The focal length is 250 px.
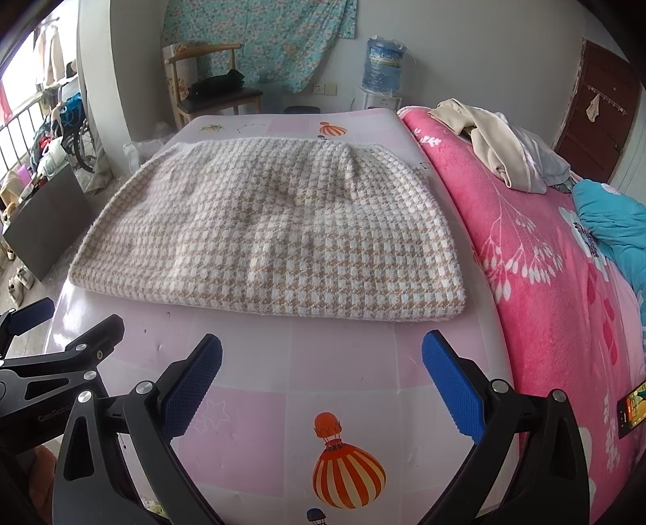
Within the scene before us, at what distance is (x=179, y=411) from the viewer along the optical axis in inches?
2.67

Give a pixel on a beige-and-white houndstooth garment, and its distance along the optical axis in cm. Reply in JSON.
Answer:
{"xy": [274, 230], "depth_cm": 24.0}

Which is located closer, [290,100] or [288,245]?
[288,245]

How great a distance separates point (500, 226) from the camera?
30.1 cm

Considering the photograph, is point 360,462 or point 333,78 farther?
point 333,78

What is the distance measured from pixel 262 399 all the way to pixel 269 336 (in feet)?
0.200

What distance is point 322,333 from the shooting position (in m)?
0.230

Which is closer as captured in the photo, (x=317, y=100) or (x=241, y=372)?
(x=241, y=372)

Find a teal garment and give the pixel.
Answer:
[613, 222]

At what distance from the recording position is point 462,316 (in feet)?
0.757

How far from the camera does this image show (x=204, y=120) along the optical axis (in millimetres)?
551

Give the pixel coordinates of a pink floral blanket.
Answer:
(544, 263)

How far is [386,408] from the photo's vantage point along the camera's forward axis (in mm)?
189

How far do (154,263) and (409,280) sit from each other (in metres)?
0.273

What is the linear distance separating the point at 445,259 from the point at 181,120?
1520 millimetres

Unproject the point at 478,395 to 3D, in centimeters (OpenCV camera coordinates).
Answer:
(5.2, 4.2, 6.2)

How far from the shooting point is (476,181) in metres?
0.362

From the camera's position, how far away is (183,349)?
20.7 cm

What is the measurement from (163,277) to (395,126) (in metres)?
0.557

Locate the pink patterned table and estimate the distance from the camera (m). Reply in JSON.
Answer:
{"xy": [334, 363], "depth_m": 0.213}

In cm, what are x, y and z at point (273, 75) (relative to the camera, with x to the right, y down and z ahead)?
(-32.5, -134.3, 133.4)
